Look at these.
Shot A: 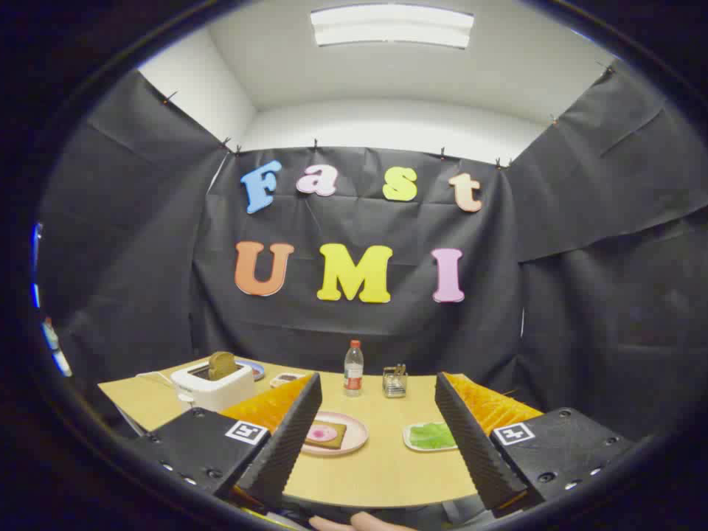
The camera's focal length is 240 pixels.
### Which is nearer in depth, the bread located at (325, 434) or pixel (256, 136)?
The bread located at (325, 434)

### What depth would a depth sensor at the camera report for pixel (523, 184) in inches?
~38.2 in

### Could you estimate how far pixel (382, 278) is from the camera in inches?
~45.0 in

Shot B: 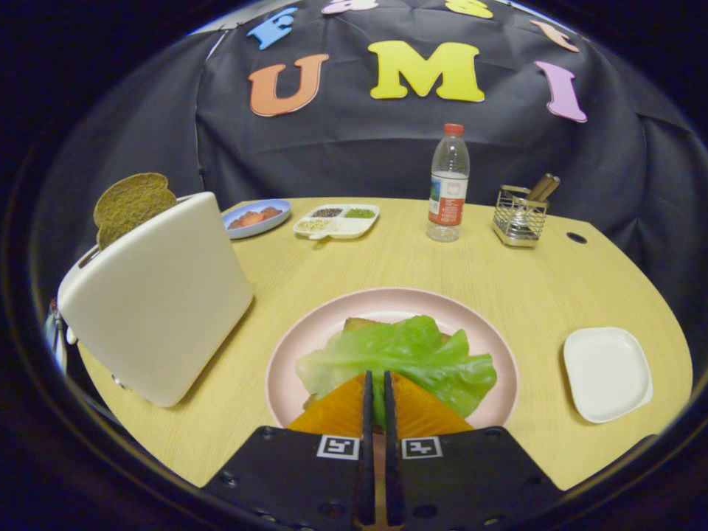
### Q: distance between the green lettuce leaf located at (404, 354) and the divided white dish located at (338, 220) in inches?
~13.9 in

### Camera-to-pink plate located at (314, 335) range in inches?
~8.5 in

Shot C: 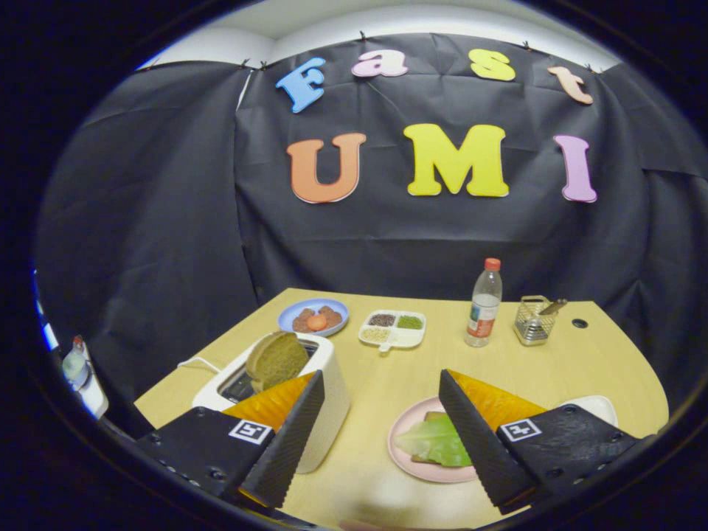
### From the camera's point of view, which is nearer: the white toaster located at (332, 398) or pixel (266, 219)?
The white toaster located at (332, 398)

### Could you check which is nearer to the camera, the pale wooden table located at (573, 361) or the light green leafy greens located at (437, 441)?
The light green leafy greens

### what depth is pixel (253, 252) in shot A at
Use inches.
~46.4 in

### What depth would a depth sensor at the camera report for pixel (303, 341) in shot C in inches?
~12.2 in

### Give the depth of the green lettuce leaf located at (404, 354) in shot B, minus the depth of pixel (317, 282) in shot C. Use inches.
-31.1 in

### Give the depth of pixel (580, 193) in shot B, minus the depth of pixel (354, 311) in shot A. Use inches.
-24.2 in

